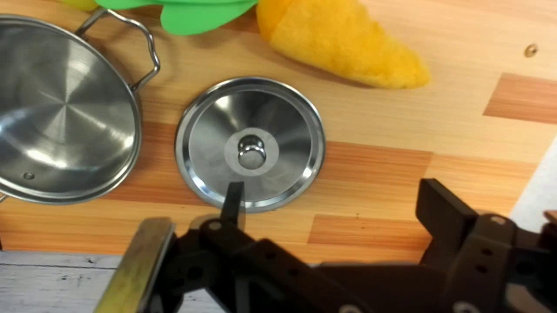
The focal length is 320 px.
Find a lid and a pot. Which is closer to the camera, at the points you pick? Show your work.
Lid: at (252, 148), depth: about 21.1 cm
Pot: at (65, 108), depth: about 18.3 cm
Depths: 18.3 < 21.1
Answer: pot
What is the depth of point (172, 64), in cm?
18.5
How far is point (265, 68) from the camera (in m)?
0.191
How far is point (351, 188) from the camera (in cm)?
23.7
